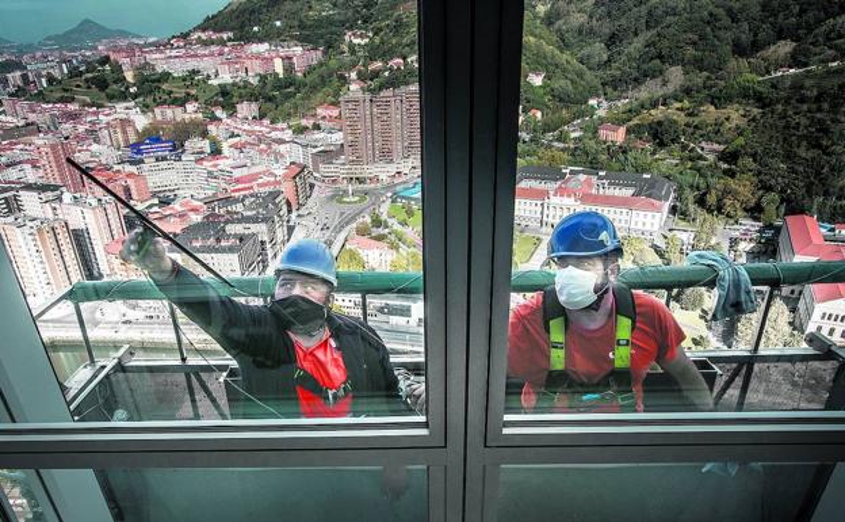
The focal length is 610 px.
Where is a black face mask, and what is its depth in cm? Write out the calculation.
Location: (299, 313)
Edges: (270, 307), (324, 320)
Size in the image = √((324 - 270)² + (320 - 307)²) = 56 px
True size ≈ 20.6 cm
Distance from the camera = focal length · true size / size in the image = 610 · 20.6 / 56 = 224.4 cm
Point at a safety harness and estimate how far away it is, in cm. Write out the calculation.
Location: (558, 355)
Edges: (584, 408), (614, 284)
Size in the image = √((614 - 584)² + (408 - 284)²) = 128 px
True size ≈ 47.1 cm
Distance from the camera = focal length · true size / size in the image = 610 · 47.1 / 128 = 224.5 cm
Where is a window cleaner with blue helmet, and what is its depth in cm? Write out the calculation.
Location: (283, 335)
Edges: (123, 243), (405, 411)
Size in the image = √((405 - 123)² + (411 - 243)²) = 328 px
True size ≈ 121.8 cm
Distance from the camera = focal length · true size / size in the image = 610 · 121.8 / 328 = 226.5 cm
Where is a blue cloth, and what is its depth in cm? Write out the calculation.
Location: (727, 284)
Edges: (704, 251), (746, 312)
Size in the image = √((746 - 704)² + (312 - 251)²) = 74 px
True size ≈ 25.7 cm
Distance from the camera = focal length · true size / size in the image = 610 · 25.7 / 74 = 211.9 cm
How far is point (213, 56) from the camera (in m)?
1.714
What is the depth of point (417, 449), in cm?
200.8
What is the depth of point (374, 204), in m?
1.874
